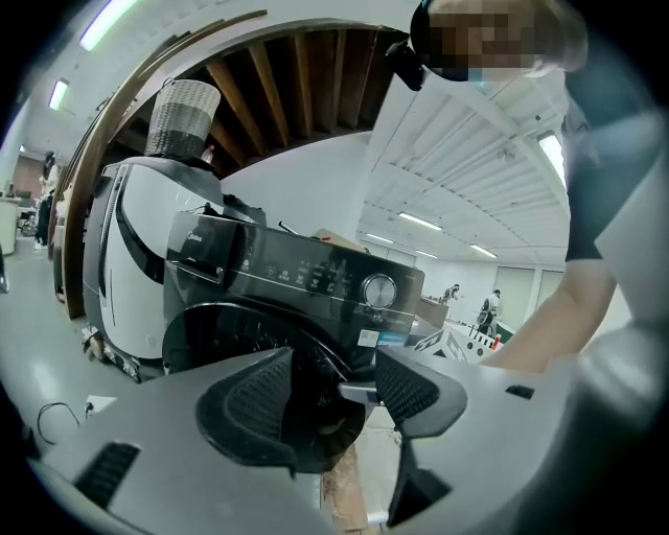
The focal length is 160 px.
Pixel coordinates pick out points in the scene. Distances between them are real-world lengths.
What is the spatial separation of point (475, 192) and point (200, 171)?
3.62 m

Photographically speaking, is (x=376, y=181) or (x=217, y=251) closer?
(x=217, y=251)

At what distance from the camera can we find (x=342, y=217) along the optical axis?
1.77 metres

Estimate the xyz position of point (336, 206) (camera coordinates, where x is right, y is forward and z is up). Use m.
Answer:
(0.016, 1.739, 0.717)

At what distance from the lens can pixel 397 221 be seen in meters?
4.47

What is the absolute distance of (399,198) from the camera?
3.30 m

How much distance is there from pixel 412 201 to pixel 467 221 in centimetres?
152.8

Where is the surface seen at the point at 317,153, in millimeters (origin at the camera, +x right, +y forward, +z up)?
(-200, 1579, 1337)

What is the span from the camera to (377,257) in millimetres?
286

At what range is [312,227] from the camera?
172.1cm

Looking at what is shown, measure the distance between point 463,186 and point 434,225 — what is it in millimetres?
1629

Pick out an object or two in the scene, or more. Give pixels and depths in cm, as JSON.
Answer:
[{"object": "round metallic dial", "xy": [378, 292], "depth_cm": 27.4}]

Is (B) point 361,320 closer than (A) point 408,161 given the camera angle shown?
Yes

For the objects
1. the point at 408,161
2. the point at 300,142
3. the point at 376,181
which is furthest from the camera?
the point at 376,181

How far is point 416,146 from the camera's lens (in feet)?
5.61

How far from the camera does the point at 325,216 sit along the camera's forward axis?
173.4cm

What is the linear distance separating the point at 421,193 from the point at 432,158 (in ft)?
3.45

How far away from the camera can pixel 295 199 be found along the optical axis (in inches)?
64.77
